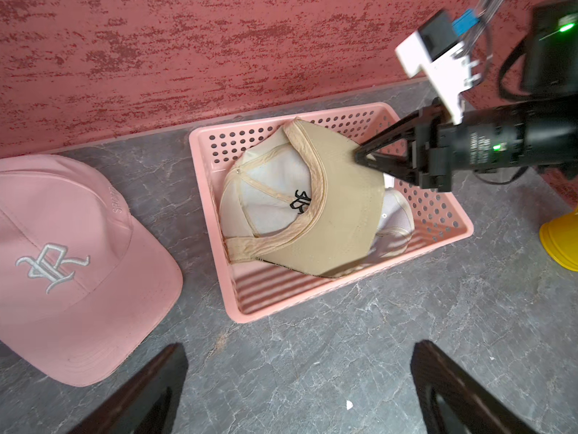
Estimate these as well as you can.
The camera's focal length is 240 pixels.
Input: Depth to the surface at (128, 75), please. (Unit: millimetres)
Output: roughly 382 mm
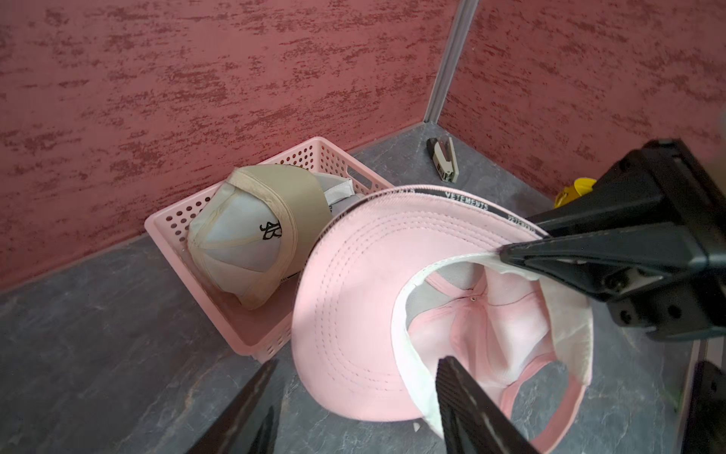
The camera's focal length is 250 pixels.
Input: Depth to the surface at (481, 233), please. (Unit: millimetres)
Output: roughly 151 mm
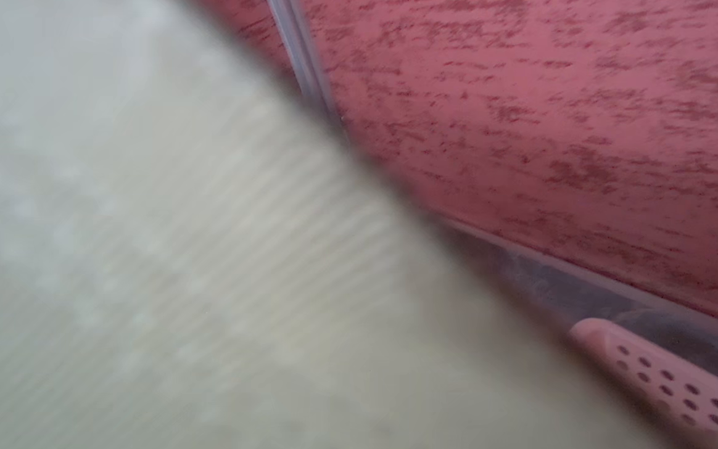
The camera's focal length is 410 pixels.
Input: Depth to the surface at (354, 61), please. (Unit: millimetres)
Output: roughly 595 mm
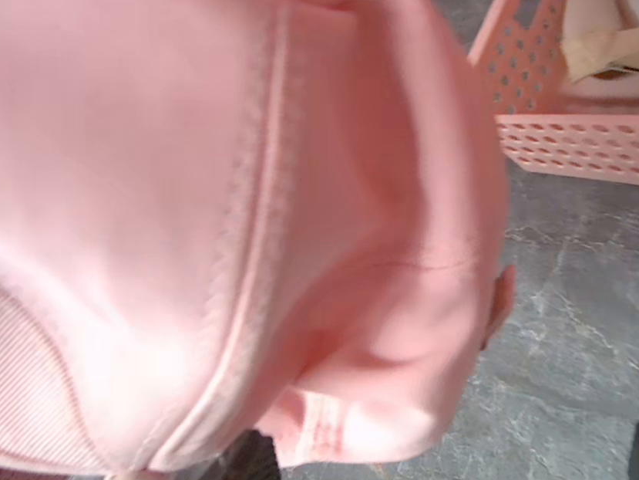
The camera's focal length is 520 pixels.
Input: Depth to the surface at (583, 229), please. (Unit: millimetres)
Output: roughly 309 mm
